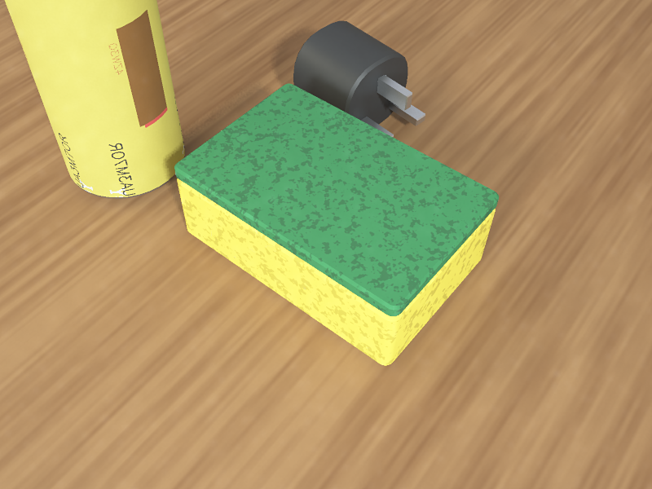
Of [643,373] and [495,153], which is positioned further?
[495,153]

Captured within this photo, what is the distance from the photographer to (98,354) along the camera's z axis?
0.264 meters

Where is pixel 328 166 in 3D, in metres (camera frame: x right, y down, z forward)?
(0.001, -0.030, 0.274)

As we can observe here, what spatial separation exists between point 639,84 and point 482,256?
154 millimetres

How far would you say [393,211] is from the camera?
259 mm

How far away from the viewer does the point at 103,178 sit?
30.0 cm

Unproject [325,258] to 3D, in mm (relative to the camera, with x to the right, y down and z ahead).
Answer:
(0, 5, 245)

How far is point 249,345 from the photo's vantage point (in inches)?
10.54

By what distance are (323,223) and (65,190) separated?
13.3cm

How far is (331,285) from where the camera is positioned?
249mm

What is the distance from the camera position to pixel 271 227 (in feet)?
0.832

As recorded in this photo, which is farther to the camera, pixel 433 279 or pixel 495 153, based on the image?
pixel 495 153

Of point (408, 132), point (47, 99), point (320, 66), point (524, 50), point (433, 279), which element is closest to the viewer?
point (433, 279)

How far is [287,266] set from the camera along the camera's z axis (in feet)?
0.857

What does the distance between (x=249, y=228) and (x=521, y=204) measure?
12.8cm

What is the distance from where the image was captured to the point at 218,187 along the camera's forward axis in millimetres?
266

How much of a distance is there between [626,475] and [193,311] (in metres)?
0.166
